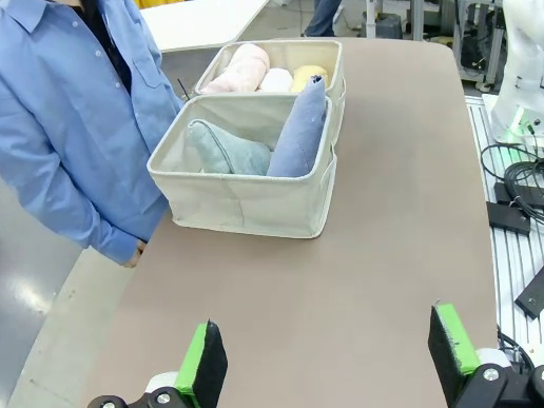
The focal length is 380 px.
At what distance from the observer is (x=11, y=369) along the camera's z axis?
4.701ft

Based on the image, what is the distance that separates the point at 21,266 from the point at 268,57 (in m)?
1.900

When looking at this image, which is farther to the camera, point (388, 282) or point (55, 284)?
point (55, 284)

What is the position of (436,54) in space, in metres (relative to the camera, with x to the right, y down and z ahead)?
(0.481, -0.445, 0.992)

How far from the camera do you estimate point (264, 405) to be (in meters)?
0.459

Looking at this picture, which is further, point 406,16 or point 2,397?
point 406,16

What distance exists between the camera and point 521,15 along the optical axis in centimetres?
69.5

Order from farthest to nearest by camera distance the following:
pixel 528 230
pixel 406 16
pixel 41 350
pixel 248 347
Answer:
pixel 406 16 > pixel 41 350 > pixel 528 230 > pixel 248 347

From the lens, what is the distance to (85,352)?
1458mm

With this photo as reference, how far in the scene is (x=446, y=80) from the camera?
35.05 inches

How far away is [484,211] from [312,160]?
325mm

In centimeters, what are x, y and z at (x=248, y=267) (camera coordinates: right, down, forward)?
(-3.9, 10.2, 61.0)

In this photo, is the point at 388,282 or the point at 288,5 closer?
the point at 388,282

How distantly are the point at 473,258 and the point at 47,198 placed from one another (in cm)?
78.3

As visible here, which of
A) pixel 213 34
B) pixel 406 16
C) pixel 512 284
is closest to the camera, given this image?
pixel 512 284

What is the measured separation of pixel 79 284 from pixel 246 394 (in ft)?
5.120

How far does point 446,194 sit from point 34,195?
2.576ft

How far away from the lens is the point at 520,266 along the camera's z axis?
67.9 centimetres

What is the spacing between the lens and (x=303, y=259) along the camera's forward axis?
60.6cm

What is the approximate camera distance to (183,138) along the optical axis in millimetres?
713

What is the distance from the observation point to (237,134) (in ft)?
2.537

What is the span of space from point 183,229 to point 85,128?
0.908 ft

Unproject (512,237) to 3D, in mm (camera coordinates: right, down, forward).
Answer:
(530, 72, 722)
